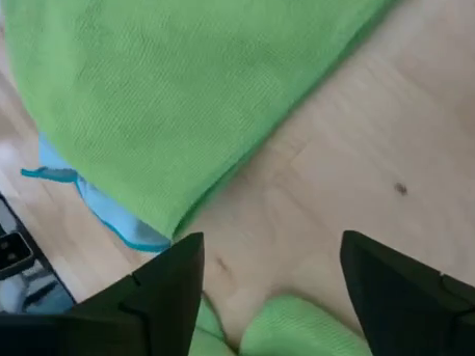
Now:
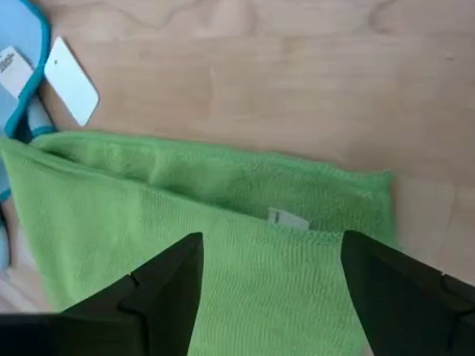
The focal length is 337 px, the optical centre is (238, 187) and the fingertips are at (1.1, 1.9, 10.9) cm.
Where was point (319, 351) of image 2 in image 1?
[260, 82]
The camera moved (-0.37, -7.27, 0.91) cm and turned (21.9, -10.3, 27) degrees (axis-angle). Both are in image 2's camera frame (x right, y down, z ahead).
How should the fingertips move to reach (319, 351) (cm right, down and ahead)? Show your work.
Match in image 1: (260, 82)
Lens distortion: small
Without the rotation = (260, 82) rotated by (-21.9, 10.3, -27) degrees = (299, 197)
Shift in y = 197 − 351 = -154 px
Pixels from centre = 197 − 187 = 10 px
Depth = (focal length × move down − pixels from centre × move ahead) ÷ shift = (337 × (-7.27) − 10 × 0.91) ÷ (-154) = (-2449.99 − 9.1) ÷ (-154) = -2459.09 ÷ (-154) = 16.0 cm
Right of the camera = (x − centre x) × depth ÷ focal length = (319 − 238) × 16.0 ÷ 337 = 3.8 cm
Down from the camera = (y − centre y) × depth ÷ focal length = (351 − 187) × 16.0 ÷ 337 = 7.8 cm
Offset = (right, down, depth) − fingertips = (3.8, 7.8, 16.0) − (1.1, 1.9, 10.9) = (2.7, 5.9, 5.1) cm
Is that point where the fingertips would close? no
